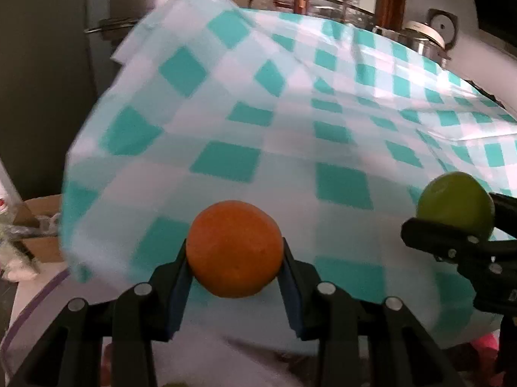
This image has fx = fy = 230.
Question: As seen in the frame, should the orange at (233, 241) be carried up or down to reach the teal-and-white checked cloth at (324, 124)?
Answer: up

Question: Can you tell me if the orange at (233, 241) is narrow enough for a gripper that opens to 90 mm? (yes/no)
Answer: yes

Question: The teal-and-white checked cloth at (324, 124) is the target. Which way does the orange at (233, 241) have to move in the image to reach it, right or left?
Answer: right

